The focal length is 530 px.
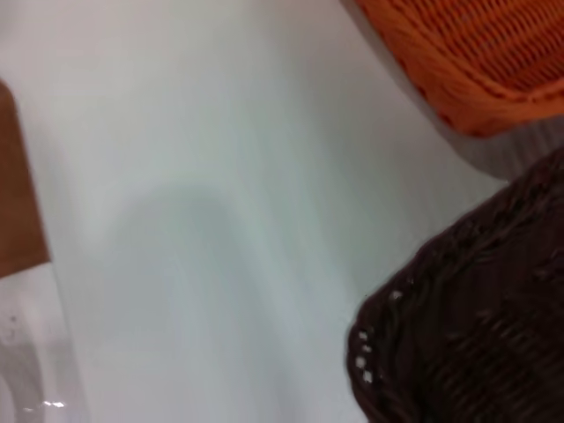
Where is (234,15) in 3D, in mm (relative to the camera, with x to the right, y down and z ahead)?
(-37, -136, 370)

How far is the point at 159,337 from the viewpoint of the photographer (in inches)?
11.97

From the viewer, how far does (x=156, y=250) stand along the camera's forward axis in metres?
0.319

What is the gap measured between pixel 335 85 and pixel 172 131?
111 mm

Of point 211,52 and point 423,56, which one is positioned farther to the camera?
point 211,52

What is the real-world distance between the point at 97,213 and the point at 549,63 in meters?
0.307

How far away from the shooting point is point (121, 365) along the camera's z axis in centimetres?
29.9

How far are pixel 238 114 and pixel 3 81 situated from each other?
155 millimetres

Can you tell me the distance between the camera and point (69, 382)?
29.6 centimetres

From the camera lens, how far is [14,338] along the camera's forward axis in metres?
0.302

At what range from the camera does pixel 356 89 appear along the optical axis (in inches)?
13.90

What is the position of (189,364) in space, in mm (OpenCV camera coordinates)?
(-55, 85, 300)

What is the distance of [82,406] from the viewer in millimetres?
292

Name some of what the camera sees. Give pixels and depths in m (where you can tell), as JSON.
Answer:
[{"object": "brown strip", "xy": [18, 184], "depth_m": 0.329}, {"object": "brown basket", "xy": [477, 335]}, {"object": "orange basket", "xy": [467, 53]}]

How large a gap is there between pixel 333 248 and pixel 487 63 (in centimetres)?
16.0

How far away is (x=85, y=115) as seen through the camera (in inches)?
13.57

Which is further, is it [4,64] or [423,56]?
[4,64]
